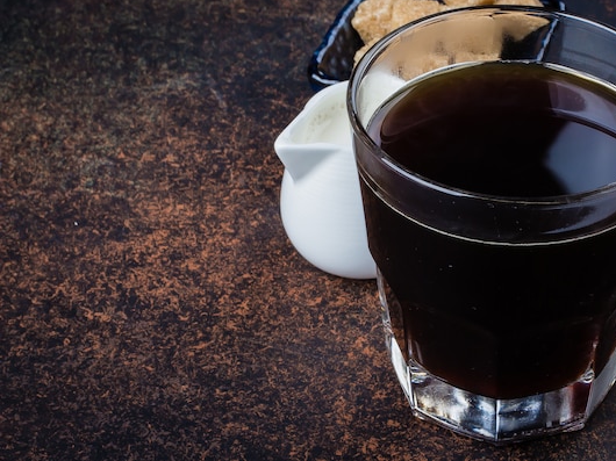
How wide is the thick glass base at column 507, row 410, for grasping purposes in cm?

It measures about 5.8 centimeters.

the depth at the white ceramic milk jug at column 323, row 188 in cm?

45.6 centimeters.

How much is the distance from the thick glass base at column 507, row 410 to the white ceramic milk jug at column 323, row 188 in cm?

Around 8.5 centimeters.

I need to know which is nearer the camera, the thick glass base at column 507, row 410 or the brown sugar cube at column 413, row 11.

Looks like the thick glass base.

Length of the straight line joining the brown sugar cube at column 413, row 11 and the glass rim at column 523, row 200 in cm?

They're about 18.8 centimeters apart.

